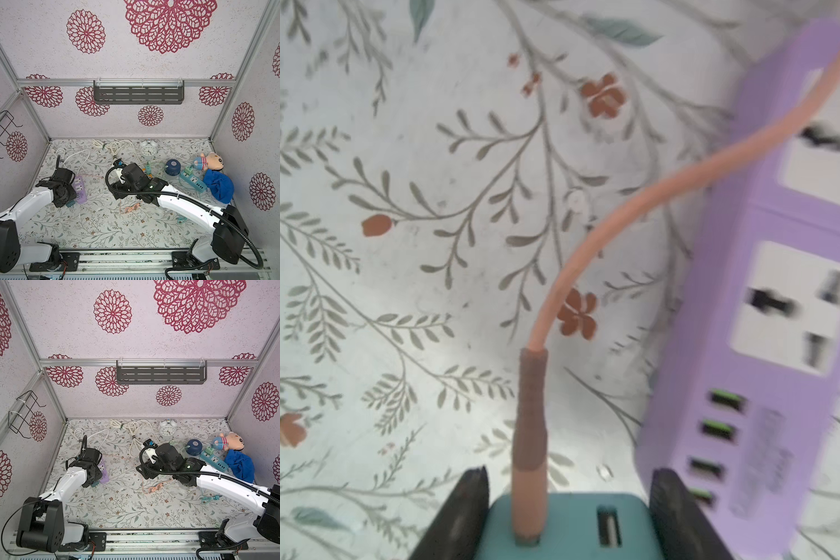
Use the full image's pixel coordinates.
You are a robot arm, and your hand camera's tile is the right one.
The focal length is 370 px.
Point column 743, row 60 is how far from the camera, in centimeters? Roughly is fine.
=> Roughly 13 cm.
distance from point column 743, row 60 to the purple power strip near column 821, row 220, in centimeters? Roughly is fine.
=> Close to 6 cm.
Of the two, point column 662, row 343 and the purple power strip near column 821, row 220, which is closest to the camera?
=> Going with the purple power strip near column 821, row 220.
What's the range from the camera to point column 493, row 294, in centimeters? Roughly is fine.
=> Roughly 14 cm.
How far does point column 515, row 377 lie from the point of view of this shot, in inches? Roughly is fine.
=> 6 in, roughly.
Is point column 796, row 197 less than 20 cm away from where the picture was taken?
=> yes
